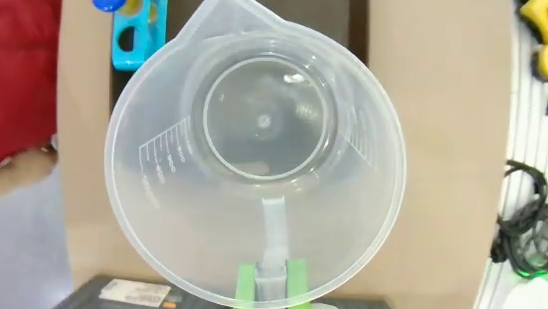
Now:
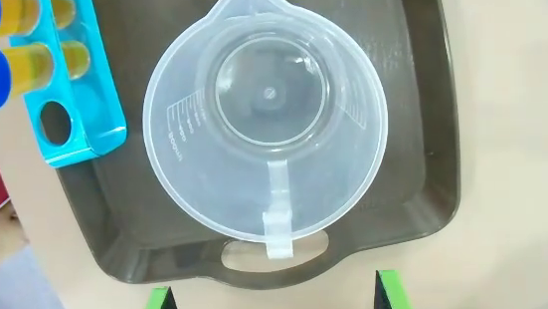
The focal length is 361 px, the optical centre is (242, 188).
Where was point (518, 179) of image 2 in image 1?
[415, 170]
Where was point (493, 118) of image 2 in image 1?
[399, 120]
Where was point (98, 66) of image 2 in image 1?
[160, 24]
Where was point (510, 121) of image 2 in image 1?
[413, 125]
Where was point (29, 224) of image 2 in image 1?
[64, 116]
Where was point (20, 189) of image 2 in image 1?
[69, 89]
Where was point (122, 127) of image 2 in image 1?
hidden
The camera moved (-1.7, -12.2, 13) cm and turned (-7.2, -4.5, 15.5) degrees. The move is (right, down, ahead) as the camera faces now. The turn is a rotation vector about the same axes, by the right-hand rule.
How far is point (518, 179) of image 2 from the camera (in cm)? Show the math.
Match in image 1: (415, 170)
Lens distortion: too large to triangulate
Depth ≈ 24.6 cm
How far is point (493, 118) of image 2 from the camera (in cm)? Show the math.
Match in image 1: (399, 120)
Lens distortion: too large to triangulate
Depth ≈ 23.1 cm
